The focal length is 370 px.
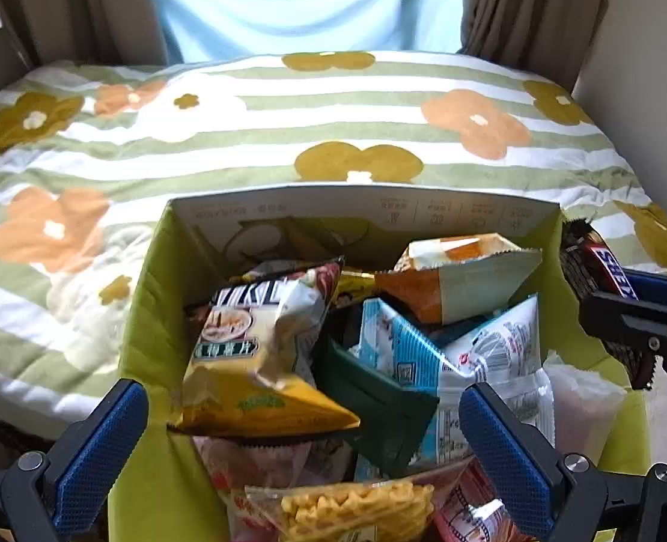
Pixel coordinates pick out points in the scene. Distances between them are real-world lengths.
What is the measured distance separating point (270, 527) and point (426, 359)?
0.155 meters

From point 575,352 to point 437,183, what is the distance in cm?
52.9

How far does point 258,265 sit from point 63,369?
393 millimetres

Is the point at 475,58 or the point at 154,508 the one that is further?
the point at 475,58

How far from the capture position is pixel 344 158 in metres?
0.723

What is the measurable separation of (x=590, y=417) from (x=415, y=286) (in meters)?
0.146

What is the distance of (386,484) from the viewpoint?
0.521 feet

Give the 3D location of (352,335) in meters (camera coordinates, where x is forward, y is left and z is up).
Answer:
(0.240, -0.013, -0.042)

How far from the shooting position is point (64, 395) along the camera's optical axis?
0.413 m

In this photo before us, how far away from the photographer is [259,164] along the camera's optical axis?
70.9 centimetres

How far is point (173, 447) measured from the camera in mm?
195

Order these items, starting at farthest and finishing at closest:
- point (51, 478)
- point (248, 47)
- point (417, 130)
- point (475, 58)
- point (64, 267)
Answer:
point (248, 47) → point (475, 58) → point (417, 130) → point (64, 267) → point (51, 478)

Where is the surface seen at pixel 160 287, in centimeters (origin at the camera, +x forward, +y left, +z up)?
(21.8, 11.0, -1.0)

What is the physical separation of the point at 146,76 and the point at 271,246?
3.646 ft

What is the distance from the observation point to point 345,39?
1208mm

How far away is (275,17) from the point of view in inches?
43.61

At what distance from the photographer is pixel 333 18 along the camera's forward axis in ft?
3.721

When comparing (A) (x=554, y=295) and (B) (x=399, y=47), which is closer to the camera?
(A) (x=554, y=295)

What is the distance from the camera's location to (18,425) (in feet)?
1.460

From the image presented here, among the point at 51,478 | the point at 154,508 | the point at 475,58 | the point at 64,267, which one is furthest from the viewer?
the point at 475,58

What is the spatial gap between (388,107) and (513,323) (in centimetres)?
77.0

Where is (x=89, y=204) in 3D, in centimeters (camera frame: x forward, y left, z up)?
(62.8, 49.4, 13.9)

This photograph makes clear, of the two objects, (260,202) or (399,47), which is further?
(399,47)
